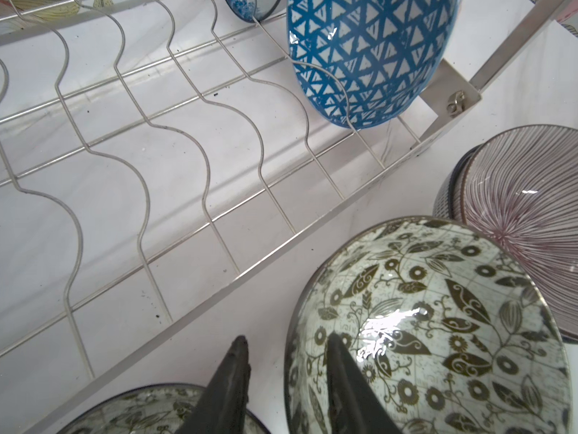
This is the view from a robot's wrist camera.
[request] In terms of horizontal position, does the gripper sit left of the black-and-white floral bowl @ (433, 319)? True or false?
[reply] true
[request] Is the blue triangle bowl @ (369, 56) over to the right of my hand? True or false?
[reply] true
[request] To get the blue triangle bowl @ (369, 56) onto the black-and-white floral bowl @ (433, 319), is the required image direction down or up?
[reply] down
